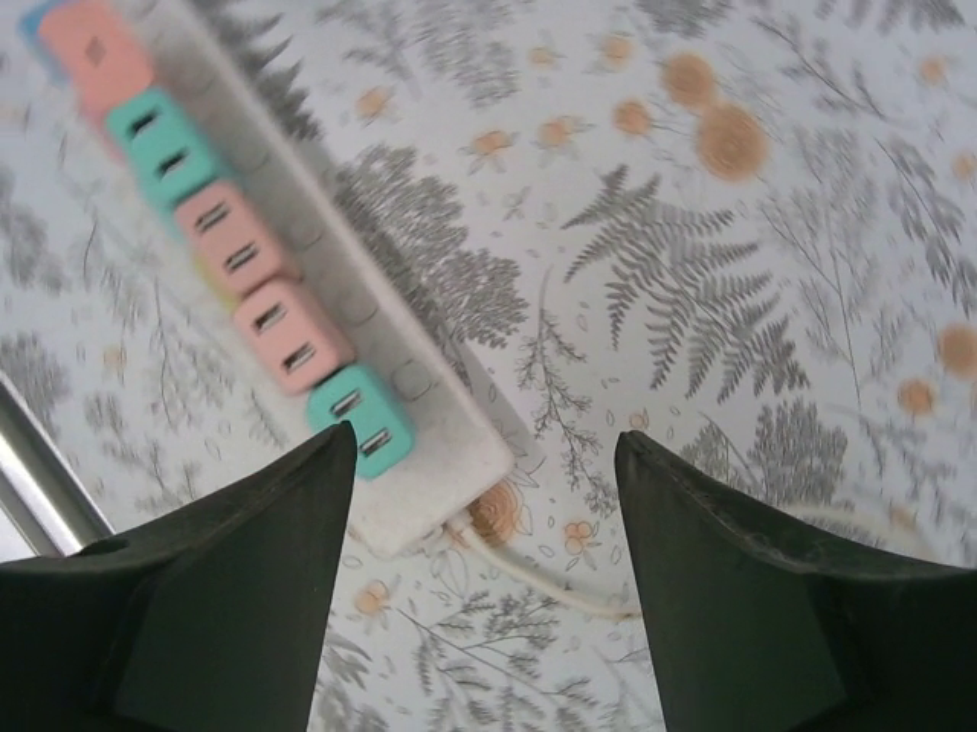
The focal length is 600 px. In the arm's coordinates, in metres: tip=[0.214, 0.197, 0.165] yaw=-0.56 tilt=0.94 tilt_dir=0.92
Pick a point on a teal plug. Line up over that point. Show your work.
Teal plug: at (354, 395)
Where the gripper would land: (457, 423)
Gap right in the image ≈ -0.041 m
Gap up in the image ≈ 0.012 m
Image right, in the arm's axes = (cos(yaw), sin(yaw)) = (cos(-0.56), sin(-0.56)) = (0.847, -0.531)
Image up, in the arm's axes = (-sin(yaw), cos(yaw)) = (0.531, 0.847)
Move = gap right · image right + gap up · image up = -0.041 · (0.847, -0.531) + 0.012 · (0.531, 0.847) = (-0.028, 0.032) m
New position = tip + move = (0.214, 0.197) + (-0.028, 0.032) = (0.186, 0.229) m
Length of the move = √((-0.028)² + 0.032²) = 0.043 m
Lined up before moving (within 0.02 m)? 0.043 ≥ 0.02, so no
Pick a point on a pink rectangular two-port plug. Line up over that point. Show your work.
Pink rectangular two-port plug: at (280, 319)
Where the gripper would land: (457, 423)
Gap right in the image ≈ -0.068 m
Gap up in the image ≈ 0.040 m
Image right, in the arm's axes = (cos(yaw), sin(yaw)) = (cos(-0.56), sin(-0.56)) = (0.847, -0.531)
Image up, in the arm's axes = (-sin(yaw), cos(yaw)) = (0.531, 0.847)
Move = gap right · image right + gap up · image up = -0.068 · (0.847, -0.531) + 0.040 · (0.531, 0.847) = (-0.036, 0.070) m
New position = tip + move = (0.214, 0.197) + (-0.036, 0.070) = (0.178, 0.267) m
Length of the move = √((-0.036)² + 0.070²) = 0.079 m
Lined up before moving (within 0.02 m)? 0.079 ≥ 0.02, so no
